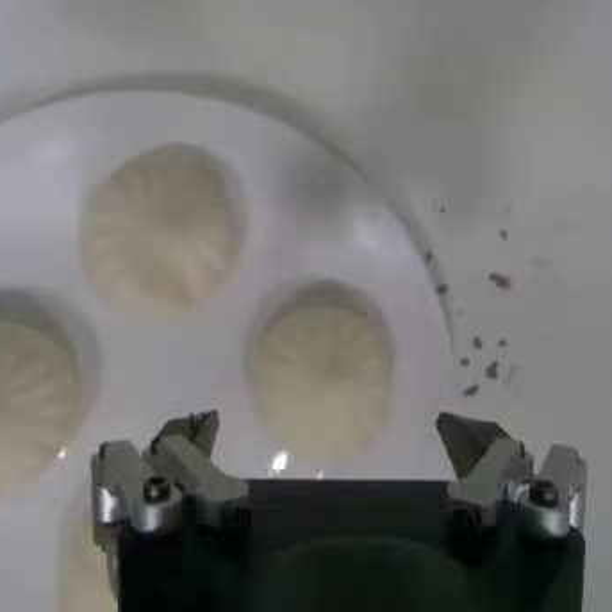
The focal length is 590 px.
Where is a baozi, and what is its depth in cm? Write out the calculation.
Position in the image: (323, 366)
Opposite edges: (282, 307), (368, 444)
Apparent span = √((368 - 282)² + (444 - 307)²) = 162 px
Physical span ≈ 9.5 cm
Distance from the camera = focal length × physical span / apparent span = 590 × 9.5 / 162 = 34.6 cm
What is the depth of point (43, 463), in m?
0.30
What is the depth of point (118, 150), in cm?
30.0
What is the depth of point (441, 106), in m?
0.36
